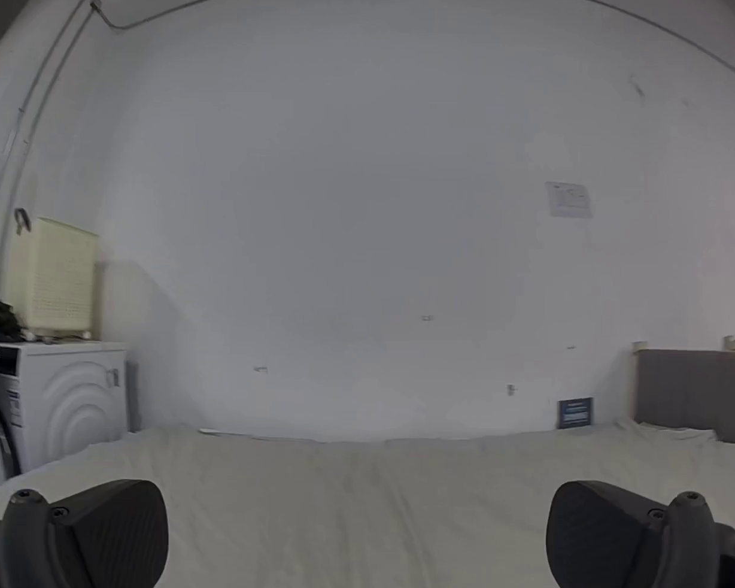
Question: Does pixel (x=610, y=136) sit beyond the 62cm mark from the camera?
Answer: Yes.

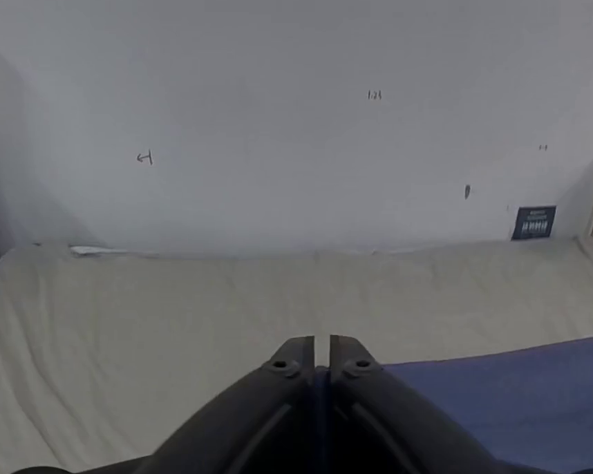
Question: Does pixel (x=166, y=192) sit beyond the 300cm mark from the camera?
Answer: No.

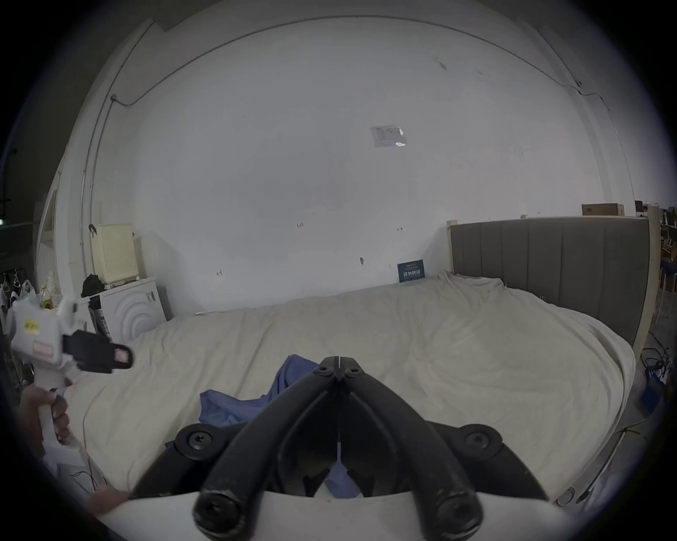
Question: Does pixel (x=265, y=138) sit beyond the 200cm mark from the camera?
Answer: No.

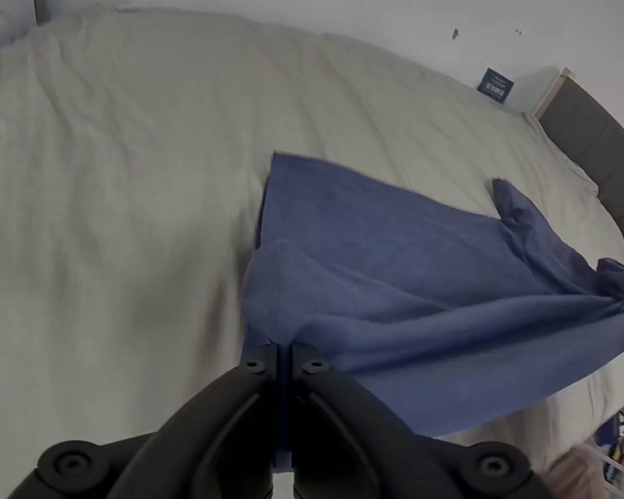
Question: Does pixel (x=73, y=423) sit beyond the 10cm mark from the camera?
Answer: Yes.

